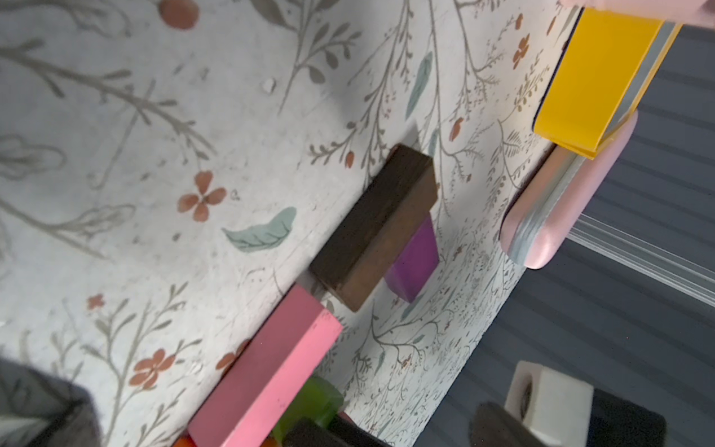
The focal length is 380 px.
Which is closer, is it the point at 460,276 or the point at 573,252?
the point at 460,276

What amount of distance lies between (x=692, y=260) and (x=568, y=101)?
0.637 m

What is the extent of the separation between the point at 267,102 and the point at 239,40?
0.65 inches

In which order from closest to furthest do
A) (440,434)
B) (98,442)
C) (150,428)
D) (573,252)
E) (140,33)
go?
1. (140,33)
2. (98,442)
3. (150,428)
4. (440,434)
5. (573,252)

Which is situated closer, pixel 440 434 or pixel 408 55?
pixel 408 55

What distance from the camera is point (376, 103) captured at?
129 millimetres

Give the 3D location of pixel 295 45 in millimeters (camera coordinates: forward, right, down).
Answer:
(89, -15, -40)

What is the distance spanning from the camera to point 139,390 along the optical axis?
99 millimetres

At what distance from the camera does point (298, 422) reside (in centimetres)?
16.3

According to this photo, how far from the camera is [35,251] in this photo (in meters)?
0.060

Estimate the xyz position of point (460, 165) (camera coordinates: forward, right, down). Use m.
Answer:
(0.224, 0.055, -0.031)

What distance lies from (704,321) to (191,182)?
91.2cm

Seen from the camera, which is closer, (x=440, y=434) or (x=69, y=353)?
(x=69, y=353)

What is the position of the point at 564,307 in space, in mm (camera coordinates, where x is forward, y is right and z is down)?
(804, 375, 144)

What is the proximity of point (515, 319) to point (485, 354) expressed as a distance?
8.7cm

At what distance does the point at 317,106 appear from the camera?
0.105 metres

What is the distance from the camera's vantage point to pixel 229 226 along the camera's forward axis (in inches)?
3.89

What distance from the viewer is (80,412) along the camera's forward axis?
0.262 ft

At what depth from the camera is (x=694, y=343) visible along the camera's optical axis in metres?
0.742

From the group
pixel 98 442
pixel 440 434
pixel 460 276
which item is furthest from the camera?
pixel 440 434

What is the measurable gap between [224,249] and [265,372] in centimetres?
4.9

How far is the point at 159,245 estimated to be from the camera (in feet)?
0.272

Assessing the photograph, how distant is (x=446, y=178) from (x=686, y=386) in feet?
2.401
